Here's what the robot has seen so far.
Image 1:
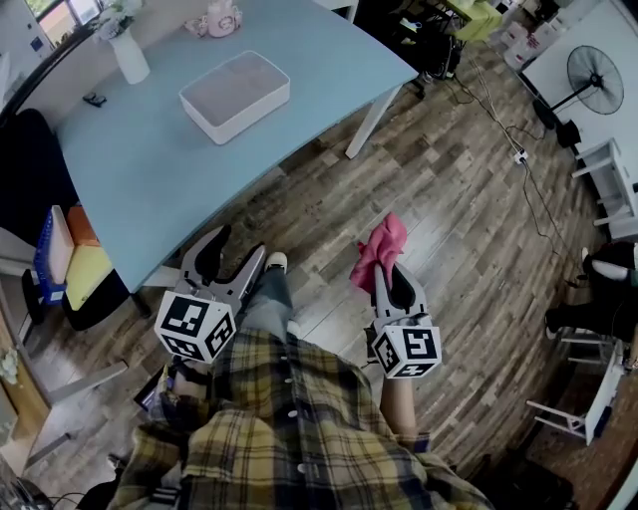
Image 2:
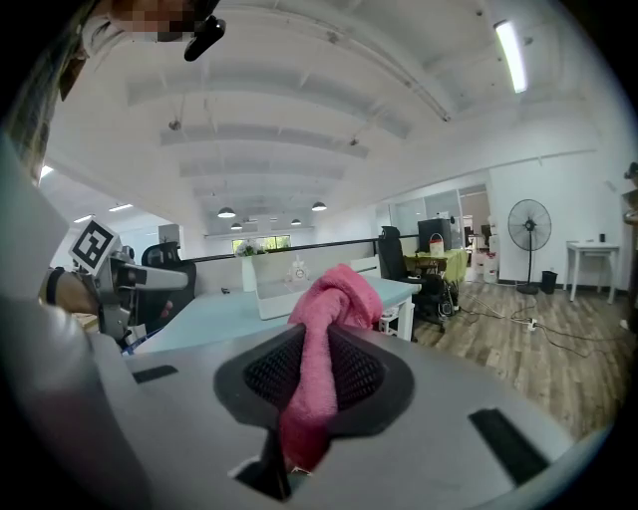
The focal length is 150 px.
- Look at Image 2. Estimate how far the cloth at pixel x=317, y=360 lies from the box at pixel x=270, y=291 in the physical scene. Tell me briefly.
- About 0.65 meters, straight-line.
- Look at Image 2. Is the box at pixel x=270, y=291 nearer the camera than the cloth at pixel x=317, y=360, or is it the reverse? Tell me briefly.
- Closer: the cloth
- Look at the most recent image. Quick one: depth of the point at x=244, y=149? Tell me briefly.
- About 3.18 meters from the camera.
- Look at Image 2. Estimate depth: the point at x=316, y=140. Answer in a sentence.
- I'd estimate 3.39 meters.
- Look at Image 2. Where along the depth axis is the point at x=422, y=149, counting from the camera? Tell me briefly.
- Depth: 2.68 meters.
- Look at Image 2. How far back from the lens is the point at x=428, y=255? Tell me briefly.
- 1.66 meters from the camera.
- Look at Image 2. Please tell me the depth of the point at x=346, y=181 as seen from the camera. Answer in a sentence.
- It's roughly 5.10 meters from the lens.
